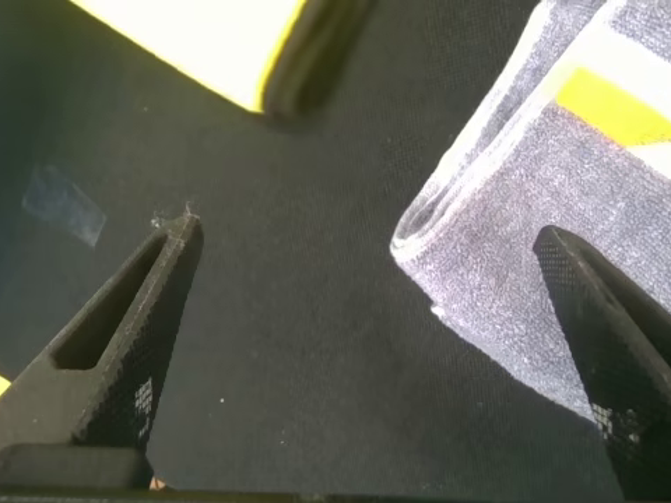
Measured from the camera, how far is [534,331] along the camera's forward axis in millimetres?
181

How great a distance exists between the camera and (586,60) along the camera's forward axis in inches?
7.08

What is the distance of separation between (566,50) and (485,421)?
183 mm

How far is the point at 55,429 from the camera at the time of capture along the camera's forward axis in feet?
0.21

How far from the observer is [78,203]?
28.5cm

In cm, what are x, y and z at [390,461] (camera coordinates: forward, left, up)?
(25.9, -3.2, -12.1)

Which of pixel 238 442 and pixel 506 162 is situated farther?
pixel 238 442

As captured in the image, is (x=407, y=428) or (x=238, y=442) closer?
(x=407, y=428)

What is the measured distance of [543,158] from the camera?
0.19m

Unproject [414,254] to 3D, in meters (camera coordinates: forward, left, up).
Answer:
(0.185, -0.032, -0.001)

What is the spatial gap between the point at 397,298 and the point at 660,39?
0.15 metres

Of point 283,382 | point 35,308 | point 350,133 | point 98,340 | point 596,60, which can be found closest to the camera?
point 98,340

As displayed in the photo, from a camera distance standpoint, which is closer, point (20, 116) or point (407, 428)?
point (407, 428)

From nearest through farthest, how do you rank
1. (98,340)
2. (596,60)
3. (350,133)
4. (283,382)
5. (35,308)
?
(98,340) < (596,60) < (350,133) < (283,382) < (35,308)

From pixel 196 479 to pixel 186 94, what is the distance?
24.3 cm

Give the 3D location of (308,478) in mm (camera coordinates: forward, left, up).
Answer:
(274, 17, -139)

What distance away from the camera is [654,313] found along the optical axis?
0.296 ft

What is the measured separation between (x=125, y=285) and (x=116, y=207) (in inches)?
8.27

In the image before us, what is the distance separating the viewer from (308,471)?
273 millimetres

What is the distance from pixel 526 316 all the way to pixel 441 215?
0.174 feet

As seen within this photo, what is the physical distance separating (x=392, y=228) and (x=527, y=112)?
8.4cm

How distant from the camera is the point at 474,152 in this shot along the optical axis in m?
0.21

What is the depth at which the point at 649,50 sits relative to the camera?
17.2 centimetres
